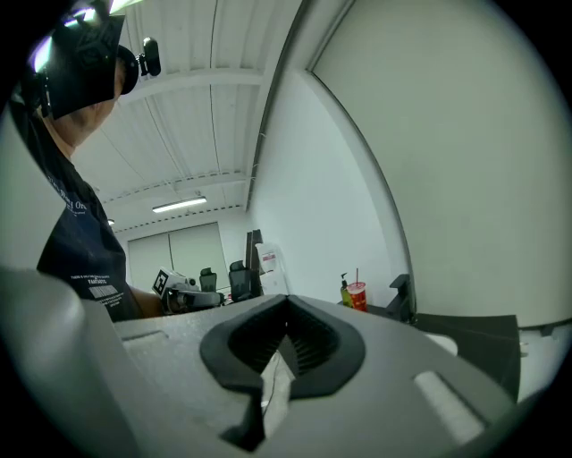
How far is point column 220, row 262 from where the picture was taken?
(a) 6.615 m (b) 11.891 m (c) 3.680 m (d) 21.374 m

(c)

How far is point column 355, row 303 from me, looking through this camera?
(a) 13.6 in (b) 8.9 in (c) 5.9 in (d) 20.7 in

(d)

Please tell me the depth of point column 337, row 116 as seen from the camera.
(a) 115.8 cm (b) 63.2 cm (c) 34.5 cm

(b)

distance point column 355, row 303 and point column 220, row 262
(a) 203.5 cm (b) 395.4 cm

(b)

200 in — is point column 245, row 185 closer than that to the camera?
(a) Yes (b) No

(a)

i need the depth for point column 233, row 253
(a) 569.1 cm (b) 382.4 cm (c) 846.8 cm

(b)

